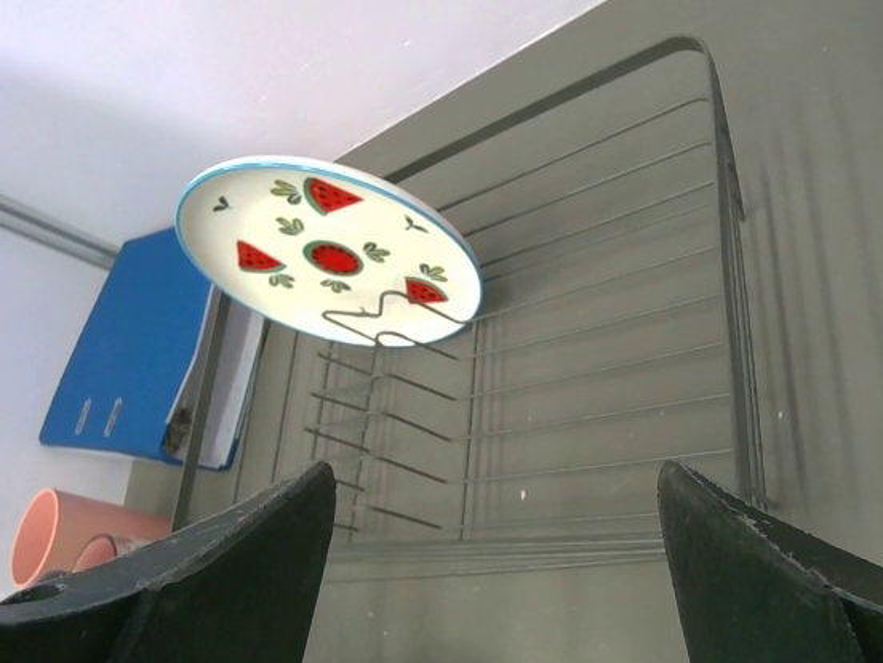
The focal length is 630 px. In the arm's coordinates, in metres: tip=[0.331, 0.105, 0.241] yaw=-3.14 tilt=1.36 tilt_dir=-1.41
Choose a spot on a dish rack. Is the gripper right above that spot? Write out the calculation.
Dish rack: pixel (503, 447)
Spot straight below the gripper: (761, 583)
Gap right in the picture ~ -0.159 m
Gap up in the picture ~ 0.104 m
Picture right, in the arm's axes = (cos(yaw), sin(yaw)) = (cos(-3.14), sin(-3.14)) = (-1.000, -0.002)
Picture up, in the arm's axes = (-sin(yaw), cos(yaw)) = (0.002, -1.000)
Move = gap right * picture right + gap up * picture up = -0.159 * (-1.000, -0.002) + 0.104 * (0.002, -1.000) = (0.159, -0.104) m
New position = tip + move = (0.331, 0.105) + (0.159, -0.104) = (0.490, 0.001) m
Distance to move = sqrt(0.159**2 + (-0.104)**2) = 0.190 m
Lined up (within 0.02 m)? 0.190 >= 0.02, so no
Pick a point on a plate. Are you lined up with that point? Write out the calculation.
Plate: pixel (322, 247)
Spot straight below the gripper: (761, 583)
Gap right in the picture ~ -0.219 m
Gap up in the picture ~ 0.222 m
Picture right, in the arm's axes = (cos(yaw), sin(yaw)) = (cos(-3.14), sin(-3.14)) = (-1.000, -0.002)
Picture up, in the arm's axes = (-sin(yaw), cos(yaw)) = (0.002, -1.000)
Move = gap right * picture right + gap up * picture up = -0.219 * (-1.000, -0.002) + 0.222 * (0.002, -1.000) = (0.219, -0.222) m
New position = tip + move = (0.331, 0.105) + (0.219, -0.222) = (0.550, -0.117) m
Distance to move = sqrt(0.219**2 + (-0.222)**2) = 0.312 m
Lined up (within 0.02 m)? 0.312 >= 0.02, so no
